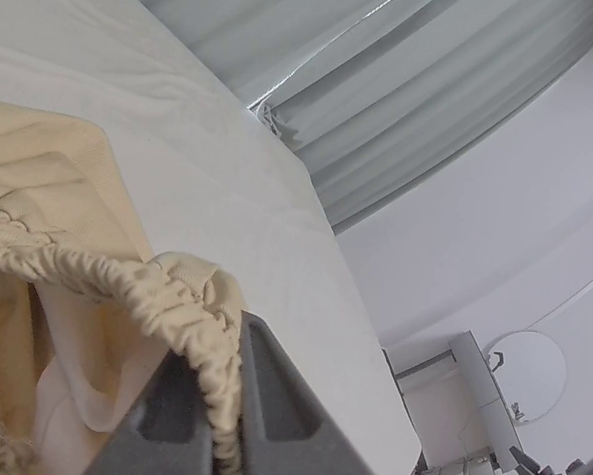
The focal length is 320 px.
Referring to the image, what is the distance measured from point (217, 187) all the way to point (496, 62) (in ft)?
6.07

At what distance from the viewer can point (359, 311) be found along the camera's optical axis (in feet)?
4.12

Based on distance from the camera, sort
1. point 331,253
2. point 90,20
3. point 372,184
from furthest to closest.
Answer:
point 372,184, point 331,253, point 90,20

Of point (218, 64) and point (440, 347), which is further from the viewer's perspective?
point (440, 347)

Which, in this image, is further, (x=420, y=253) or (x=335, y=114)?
(x=420, y=253)

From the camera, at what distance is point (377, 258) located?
231.9 cm

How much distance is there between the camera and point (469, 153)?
2.19 m

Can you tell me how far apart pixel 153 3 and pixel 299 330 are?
1100 millimetres

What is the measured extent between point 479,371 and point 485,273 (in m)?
0.65

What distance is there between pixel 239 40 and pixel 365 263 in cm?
171.3

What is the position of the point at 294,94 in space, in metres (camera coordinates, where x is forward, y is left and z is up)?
(1.394, -0.009, 0.641)

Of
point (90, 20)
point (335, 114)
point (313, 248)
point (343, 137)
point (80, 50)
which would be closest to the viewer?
point (80, 50)

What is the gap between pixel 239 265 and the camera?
1.972 ft

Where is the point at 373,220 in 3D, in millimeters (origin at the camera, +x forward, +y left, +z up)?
(2388, -557, 109)

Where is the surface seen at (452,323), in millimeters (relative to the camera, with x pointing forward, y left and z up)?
(2297, -1099, -629)

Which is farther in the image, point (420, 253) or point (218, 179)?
point (420, 253)

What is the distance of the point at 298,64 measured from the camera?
49.39 inches

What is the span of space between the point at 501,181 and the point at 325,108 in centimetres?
140.1

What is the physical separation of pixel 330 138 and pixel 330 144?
0.05m

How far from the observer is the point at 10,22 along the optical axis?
264mm

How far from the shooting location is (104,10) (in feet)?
1.75

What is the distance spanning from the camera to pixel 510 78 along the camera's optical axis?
5.739ft

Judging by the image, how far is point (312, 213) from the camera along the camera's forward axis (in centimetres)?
135.2
